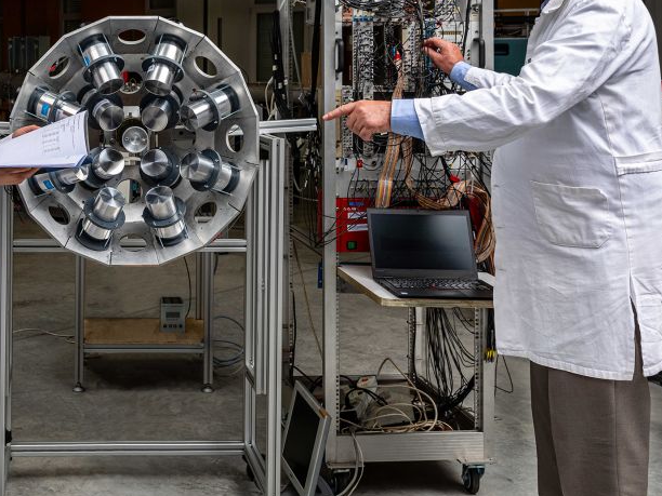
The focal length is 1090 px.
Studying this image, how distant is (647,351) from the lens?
234cm

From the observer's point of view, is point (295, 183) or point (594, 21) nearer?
point (594, 21)

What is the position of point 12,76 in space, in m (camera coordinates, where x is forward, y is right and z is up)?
(10.60, -3.15, 1.70)

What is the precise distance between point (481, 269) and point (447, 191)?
0.27 meters

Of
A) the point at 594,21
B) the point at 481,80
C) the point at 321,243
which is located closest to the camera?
the point at 594,21

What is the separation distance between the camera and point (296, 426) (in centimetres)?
331

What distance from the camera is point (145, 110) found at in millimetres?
2702

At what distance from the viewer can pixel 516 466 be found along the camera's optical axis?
3604 mm

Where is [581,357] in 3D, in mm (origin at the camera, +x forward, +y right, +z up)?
(2366, 535, -234)

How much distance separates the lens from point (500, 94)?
2277mm

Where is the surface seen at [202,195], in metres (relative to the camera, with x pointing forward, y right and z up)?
(2.81, -0.33, 0.14)

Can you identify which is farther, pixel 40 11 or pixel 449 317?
pixel 40 11

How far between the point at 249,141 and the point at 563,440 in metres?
1.07

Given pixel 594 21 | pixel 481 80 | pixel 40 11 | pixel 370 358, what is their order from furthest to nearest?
1. pixel 40 11
2. pixel 370 358
3. pixel 481 80
4. pixel 594 21

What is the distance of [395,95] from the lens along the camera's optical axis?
3.22m

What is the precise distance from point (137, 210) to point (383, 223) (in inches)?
31.0

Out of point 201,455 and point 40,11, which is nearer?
point 201,455

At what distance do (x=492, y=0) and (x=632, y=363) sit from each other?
1.34 meters

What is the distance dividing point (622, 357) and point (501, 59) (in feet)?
11.0

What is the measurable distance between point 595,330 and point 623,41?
2.00 feet

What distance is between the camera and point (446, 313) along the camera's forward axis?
370cm

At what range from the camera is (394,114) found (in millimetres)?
2354

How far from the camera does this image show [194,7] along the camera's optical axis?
1213cm
